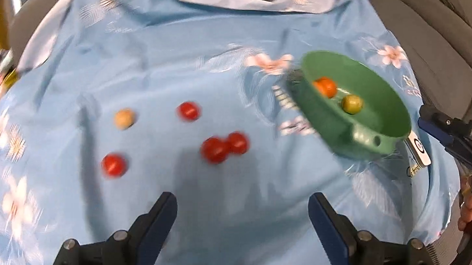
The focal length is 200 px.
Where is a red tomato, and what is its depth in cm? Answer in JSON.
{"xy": [238, 142], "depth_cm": 23.1}
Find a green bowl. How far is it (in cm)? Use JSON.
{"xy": [368, 134], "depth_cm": 19.7}
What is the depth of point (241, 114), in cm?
28.4
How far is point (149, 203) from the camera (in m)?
0.189
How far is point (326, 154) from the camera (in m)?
0.227
